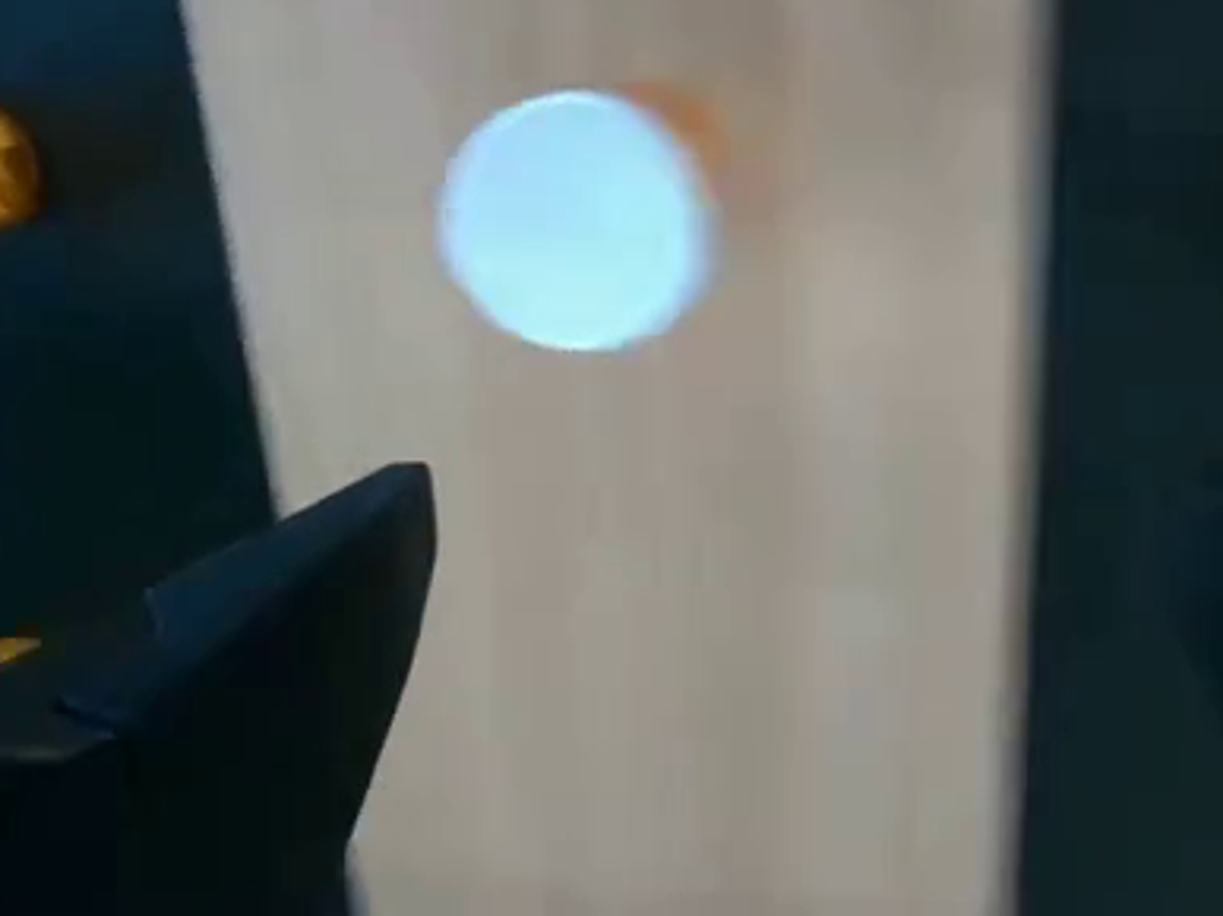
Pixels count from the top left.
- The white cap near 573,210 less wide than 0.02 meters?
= No.
